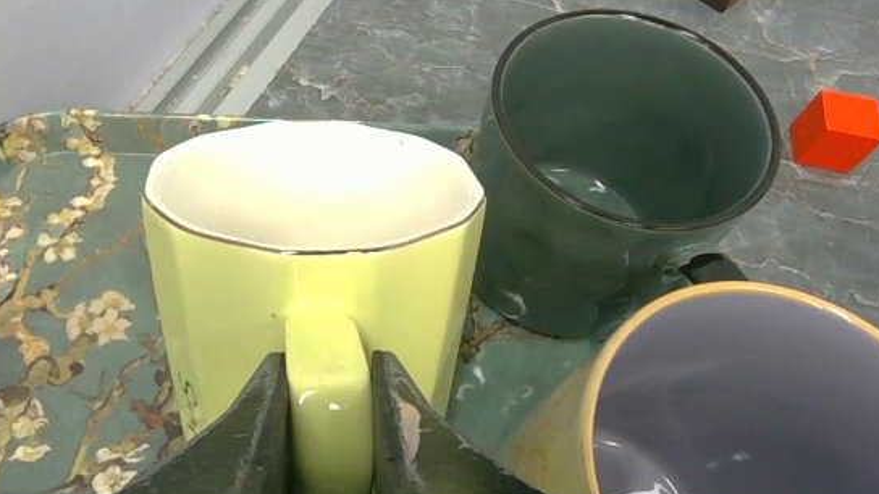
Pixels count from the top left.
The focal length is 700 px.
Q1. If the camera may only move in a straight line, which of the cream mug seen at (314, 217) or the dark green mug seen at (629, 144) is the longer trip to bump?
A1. the dark green mug

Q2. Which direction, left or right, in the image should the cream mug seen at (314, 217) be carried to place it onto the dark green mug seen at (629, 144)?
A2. right

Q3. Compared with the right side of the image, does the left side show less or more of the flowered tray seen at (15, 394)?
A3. more

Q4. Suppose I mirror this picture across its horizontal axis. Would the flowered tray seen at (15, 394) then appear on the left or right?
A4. left

